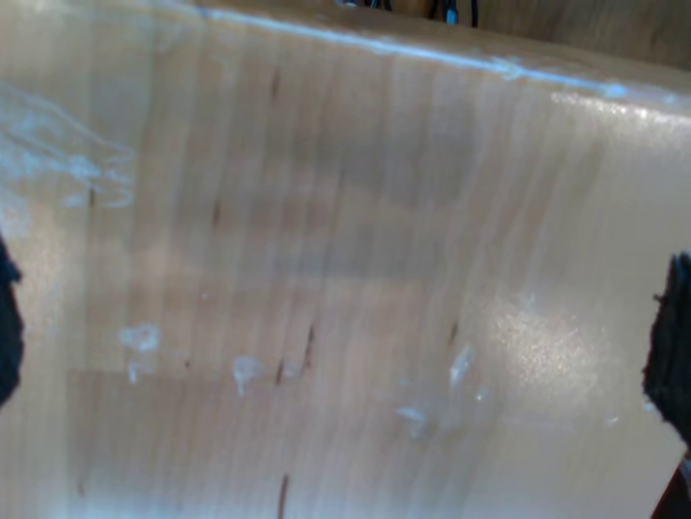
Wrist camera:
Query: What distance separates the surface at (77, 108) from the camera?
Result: 8.1 centimeters
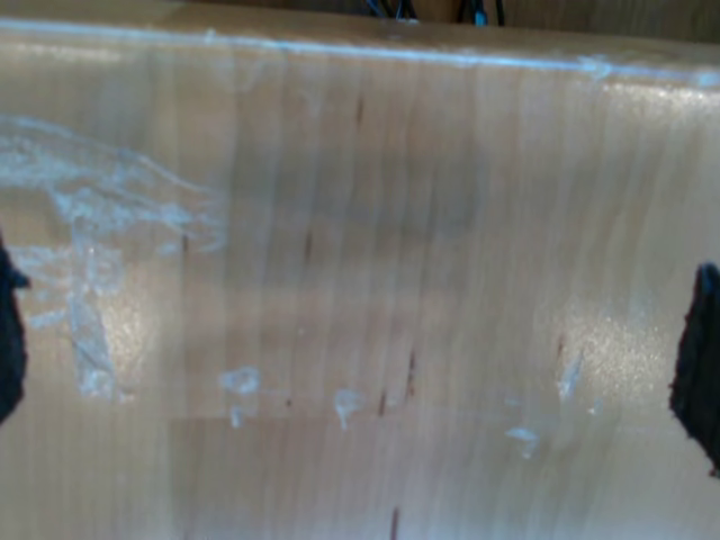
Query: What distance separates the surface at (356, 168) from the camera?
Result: 8.6 centimeters
